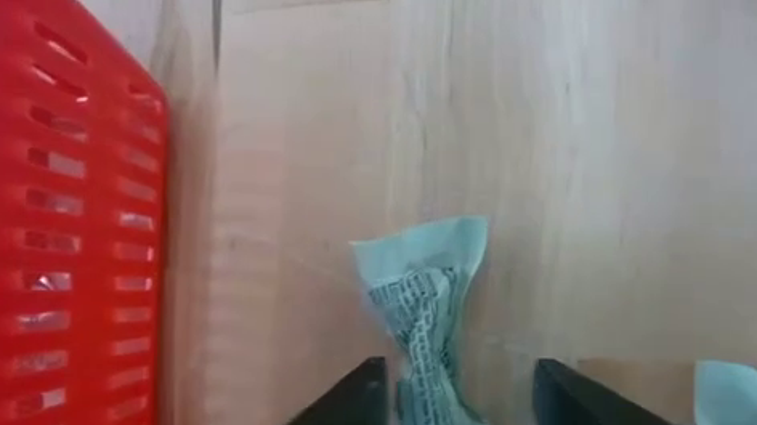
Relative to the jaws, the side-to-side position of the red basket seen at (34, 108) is 0.073 m to the left.
